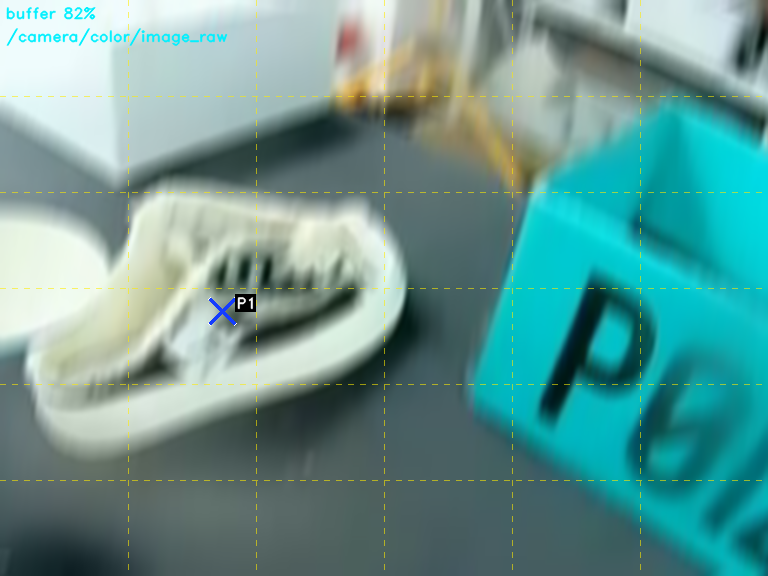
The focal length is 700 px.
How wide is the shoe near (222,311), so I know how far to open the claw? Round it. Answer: approx. 0.14 metres
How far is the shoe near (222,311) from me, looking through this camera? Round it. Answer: approx. 0.39 metres
